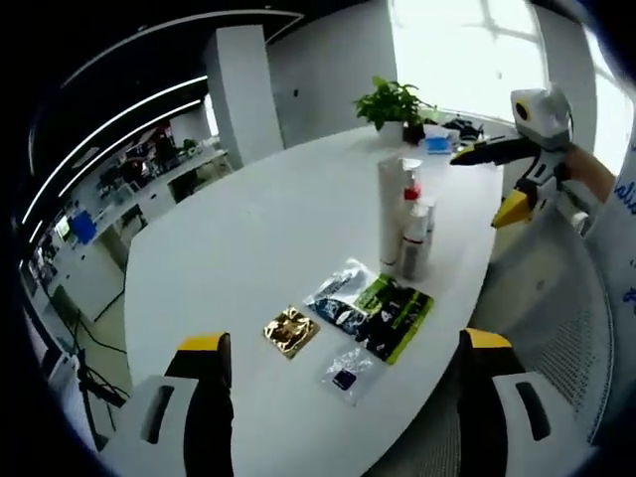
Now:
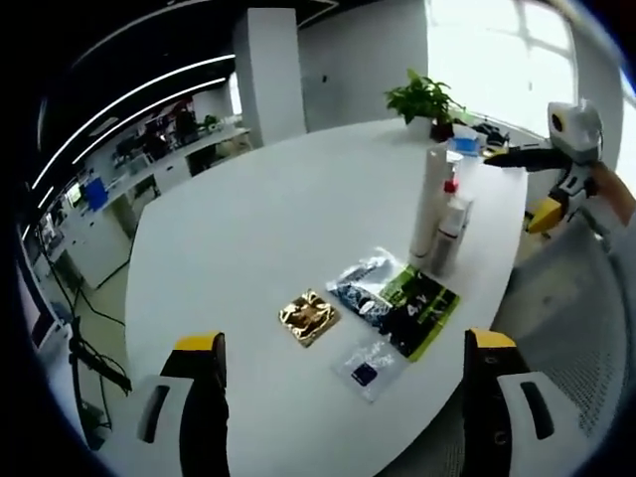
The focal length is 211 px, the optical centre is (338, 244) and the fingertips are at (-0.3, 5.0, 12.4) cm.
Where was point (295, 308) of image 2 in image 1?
[277, 324]
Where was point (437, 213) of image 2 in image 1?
[399, 222]
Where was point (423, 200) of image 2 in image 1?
[383, 211]
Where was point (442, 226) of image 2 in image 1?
[407, 233]
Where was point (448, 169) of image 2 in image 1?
[407, 177]
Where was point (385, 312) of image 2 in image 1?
[360, 320]
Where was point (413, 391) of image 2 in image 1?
[392, 392]
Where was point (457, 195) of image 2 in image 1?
[419, 201]
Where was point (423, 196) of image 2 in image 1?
[382, 208]
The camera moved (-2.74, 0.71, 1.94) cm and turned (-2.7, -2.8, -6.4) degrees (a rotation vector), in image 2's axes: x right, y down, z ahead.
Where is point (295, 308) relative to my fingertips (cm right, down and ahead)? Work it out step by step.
Same point in image 1: (277, 324)
Lens distortion: too large to triangulate
Depth by eye: about 27.1 cm
Right of the camera: about -5.8 cm
Down from the camera: about 8.6 cm
From the fingertips = (right, down, depth) - fingertips = (-5.8, 8.6, 27.1) - (-0.3, 5.0, 12.4) = (-5.5, 3.6, 14.7) cm
Between the fingers? no
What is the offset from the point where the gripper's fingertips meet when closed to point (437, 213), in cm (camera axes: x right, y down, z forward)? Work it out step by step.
Same point in image 1: (399, 222)
Lens distortion: too large to triangulate
Depth by eye: about 23.6 cm
Right of the camera: about 12.1 cm
Down from the camera: about -3.9 cm
From the fingertips = (right, down, depth) - fingertips = (12.1, -3.9, 23.6) - (-0.3, 5.0, 12.4) = (12.4, -8.9, 11.2) cm
Between the fingers? no
